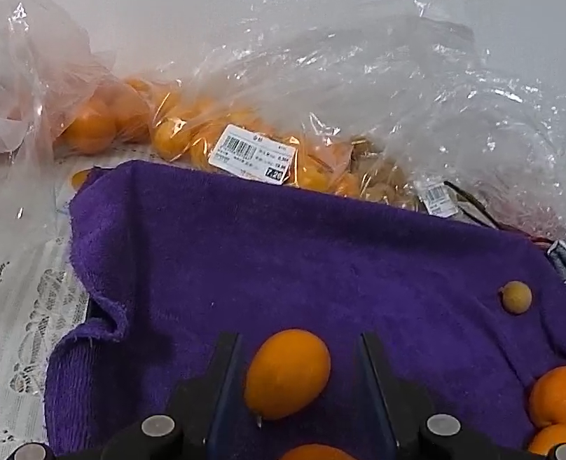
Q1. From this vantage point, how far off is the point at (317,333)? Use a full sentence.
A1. The point at (317,333) sits 0.221 m from the camera.

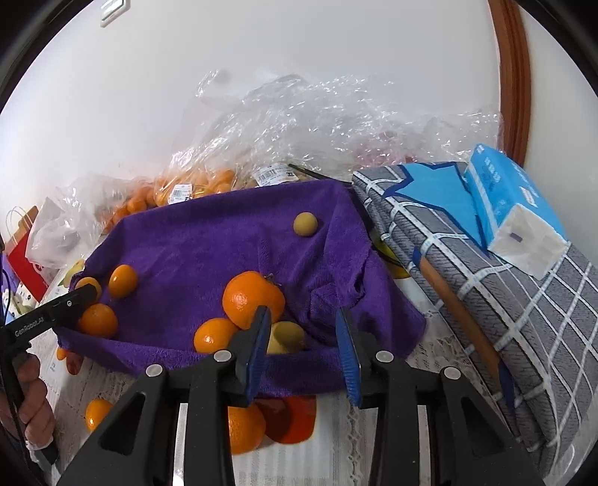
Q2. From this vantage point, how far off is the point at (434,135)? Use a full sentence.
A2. The point at (434,135) sits 0.315 m from the camera.

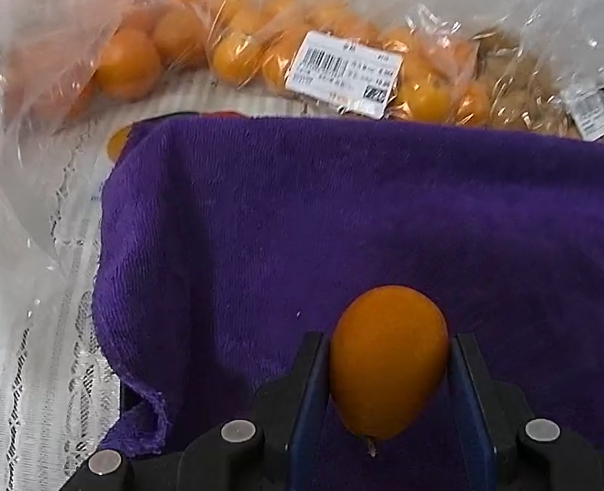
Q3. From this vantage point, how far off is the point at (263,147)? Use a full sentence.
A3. The point at (263,147) sits 0.182 m from the camera.

